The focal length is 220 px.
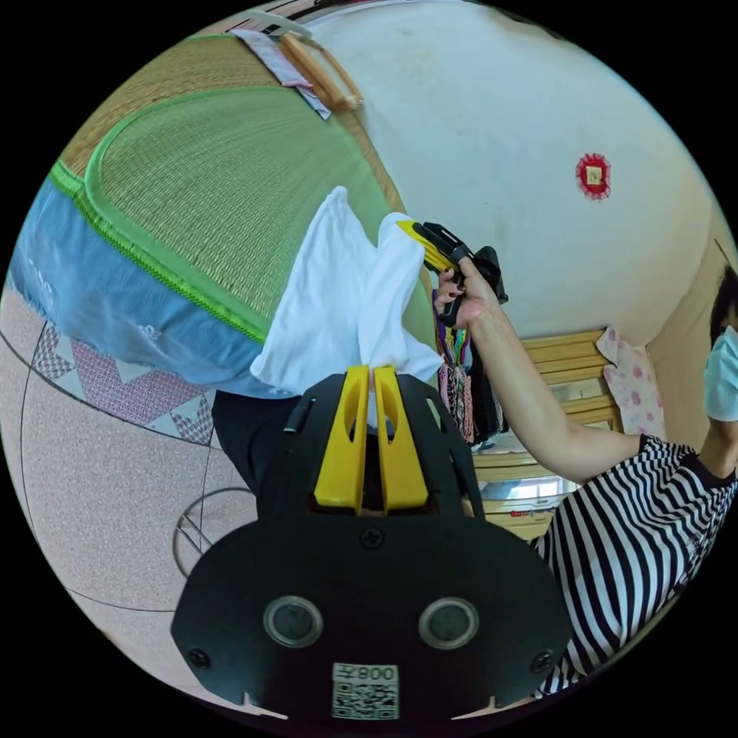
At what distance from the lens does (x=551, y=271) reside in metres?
1.144

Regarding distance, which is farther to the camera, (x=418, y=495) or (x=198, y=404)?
(x=198, y=404)

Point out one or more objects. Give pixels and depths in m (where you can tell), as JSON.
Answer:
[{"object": "shirt", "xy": [338, 307], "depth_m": 0.304}, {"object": "bed", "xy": [207, 192]}, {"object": "floor", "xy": [92, 492]}]

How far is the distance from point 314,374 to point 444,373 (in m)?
1.047

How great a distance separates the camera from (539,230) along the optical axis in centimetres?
90.1

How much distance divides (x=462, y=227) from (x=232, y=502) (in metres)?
1.798

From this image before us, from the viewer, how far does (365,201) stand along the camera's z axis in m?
0.525

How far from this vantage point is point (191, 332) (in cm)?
16.4

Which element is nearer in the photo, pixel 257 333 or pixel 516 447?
pixel 257 333

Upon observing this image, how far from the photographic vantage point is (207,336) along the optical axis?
175mm

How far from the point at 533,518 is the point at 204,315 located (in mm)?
2302

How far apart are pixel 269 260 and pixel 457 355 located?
140.1 centimetres

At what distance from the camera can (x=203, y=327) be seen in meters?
0.166

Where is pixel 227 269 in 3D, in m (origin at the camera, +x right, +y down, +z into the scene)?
(-0.141, -0.104, 0.168)

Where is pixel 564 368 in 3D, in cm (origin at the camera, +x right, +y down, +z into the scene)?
(186.0, -7.1, 159.5)

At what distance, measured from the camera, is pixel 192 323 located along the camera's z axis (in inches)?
6.20

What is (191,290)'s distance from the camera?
0.446 ft

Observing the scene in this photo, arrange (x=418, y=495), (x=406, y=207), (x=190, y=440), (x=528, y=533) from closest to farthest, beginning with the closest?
(x=418, y=495), (x=190, y=440), (x=406, y=207), (x=528, y=533)
